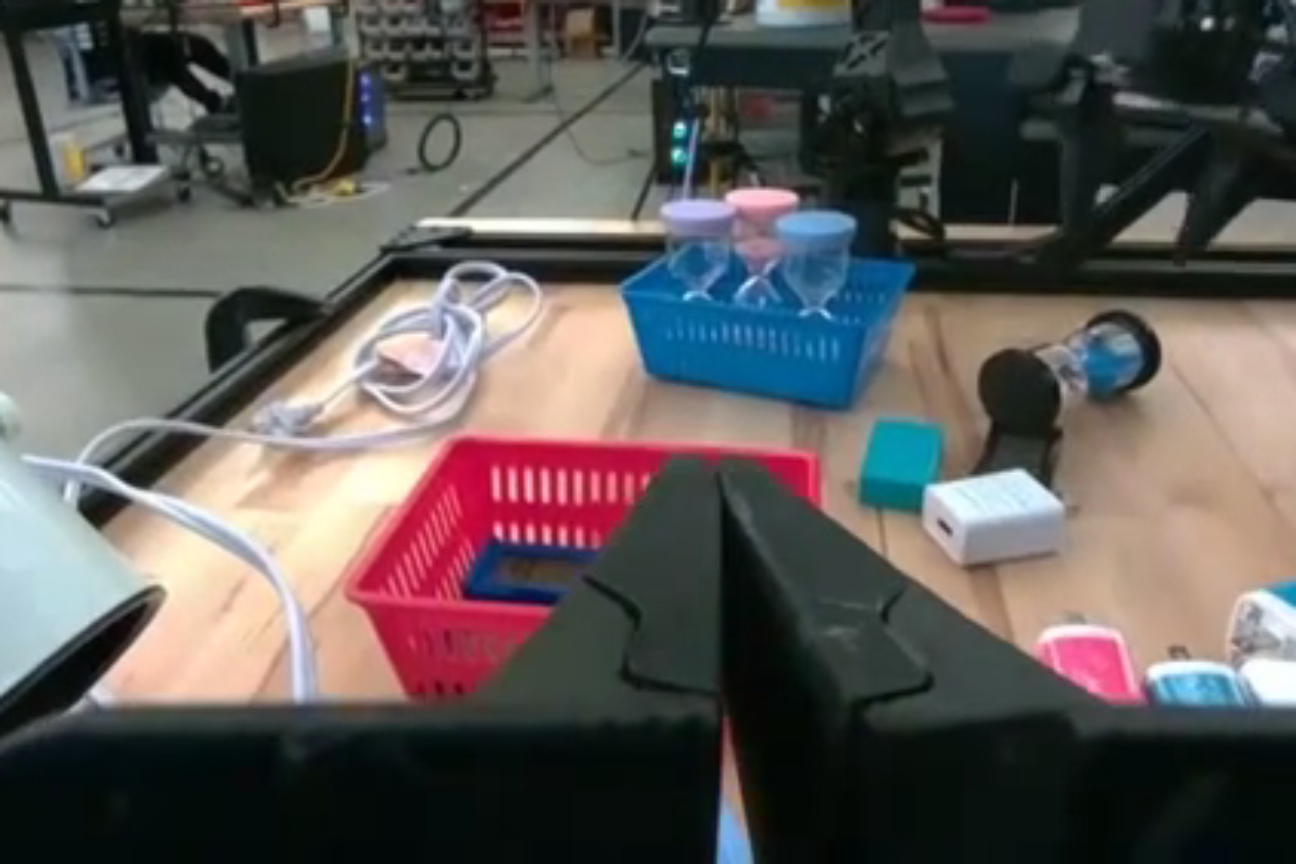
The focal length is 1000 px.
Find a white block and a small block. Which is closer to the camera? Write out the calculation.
White block: at (994, 516), depth ≈ 40.9 cm
Small block: at (905, 445), depth ≈ 48.2 cm
Depths: 40.9 < 48.2
Answer: white block
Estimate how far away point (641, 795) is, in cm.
3.6
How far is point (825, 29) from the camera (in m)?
1.068
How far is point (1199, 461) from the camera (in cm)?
48.6
